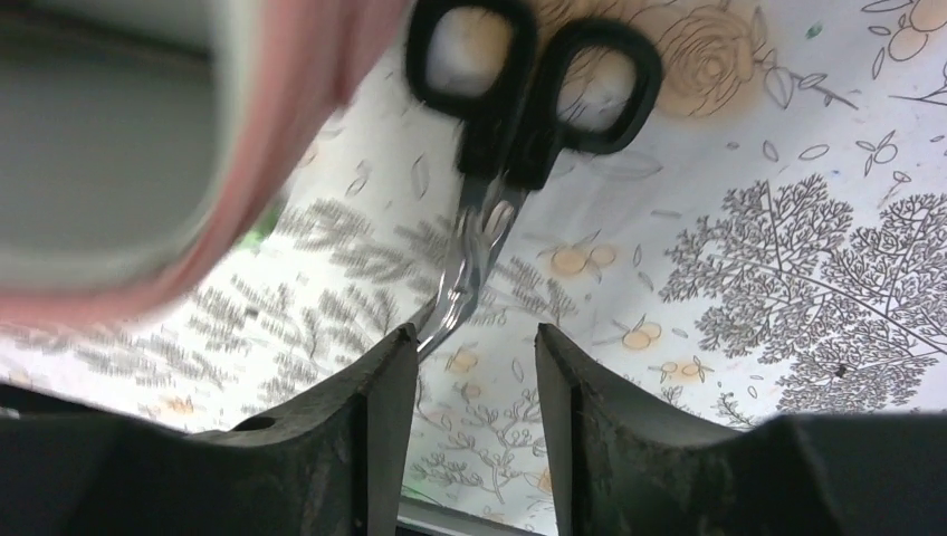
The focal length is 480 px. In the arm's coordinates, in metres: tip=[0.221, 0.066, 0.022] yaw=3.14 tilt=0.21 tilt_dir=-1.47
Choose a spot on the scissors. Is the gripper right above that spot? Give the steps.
Scissors: at (517, 134)
Where the gripper would land: (477, 289)
Error right in the picture ≈ 0.011 m
Error up in the picture ≈ 0.055 m
Picture right, in the arm's axes = (cos(yaw), sin(yaw)) = (cos(3.14), sin(3.14)) = (-1.000, 0.002)
Picture up, in the arm's axes = (-sin(yaw), cos(yaw)) = (-0.002, -1.000)
Move = error right × picture right + error up × picture up = 0.011 × (-1.000, 0.002) + 0.055 × (-0.002, -1.000) = (-0.011, -0.055) m
Goal = tip + move = (0.221, 0.066) + (-0.011, -0.055) = (0.210, 0.011) m
Length of the move = √((-0.011)² + (-0.055)²) = 0.056 m
Lined up (within 0.02 m)? 0.056 ≥ 0.02, so no
